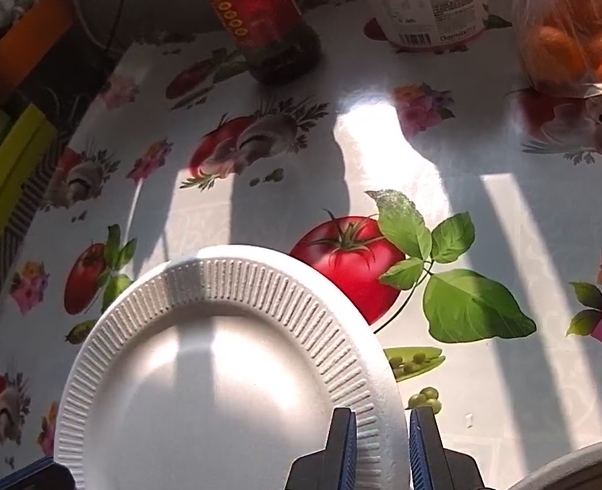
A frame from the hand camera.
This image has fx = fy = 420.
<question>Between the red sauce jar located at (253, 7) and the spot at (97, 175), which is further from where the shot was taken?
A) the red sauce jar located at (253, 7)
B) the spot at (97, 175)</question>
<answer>B) the spot at (97, 175)</answer>
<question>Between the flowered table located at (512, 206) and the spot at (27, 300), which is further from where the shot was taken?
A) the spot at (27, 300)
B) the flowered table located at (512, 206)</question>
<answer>A) the spot at (27, 300)</answer>
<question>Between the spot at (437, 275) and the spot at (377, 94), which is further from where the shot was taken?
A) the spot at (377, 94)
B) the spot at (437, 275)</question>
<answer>A) the spot at (377, 94)</answer>
